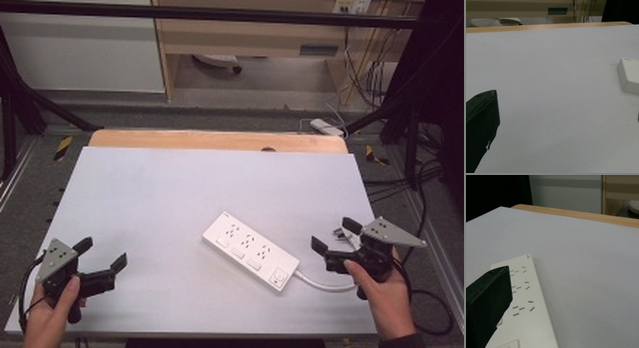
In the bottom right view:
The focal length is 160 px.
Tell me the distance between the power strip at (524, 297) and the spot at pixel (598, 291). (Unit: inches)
4.8 inches
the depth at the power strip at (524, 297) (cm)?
24.8 centimeters
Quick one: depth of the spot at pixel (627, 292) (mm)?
244 millimeters
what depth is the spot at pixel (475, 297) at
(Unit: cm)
6.5 centimeters
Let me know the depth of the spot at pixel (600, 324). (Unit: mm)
212 millimeters
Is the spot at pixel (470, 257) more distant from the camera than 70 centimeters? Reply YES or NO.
NO
